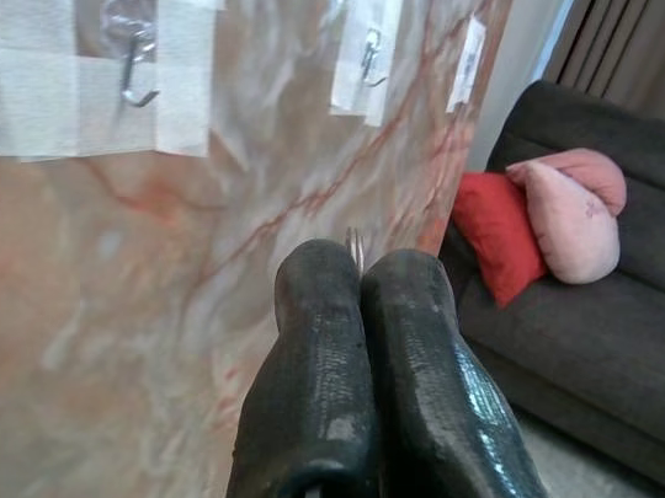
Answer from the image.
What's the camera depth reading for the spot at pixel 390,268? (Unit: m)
0.094 metres
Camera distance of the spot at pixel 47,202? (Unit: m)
0.169 metres
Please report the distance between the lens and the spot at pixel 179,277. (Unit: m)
0.245 metres
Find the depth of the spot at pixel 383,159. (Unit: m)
0.444 metres
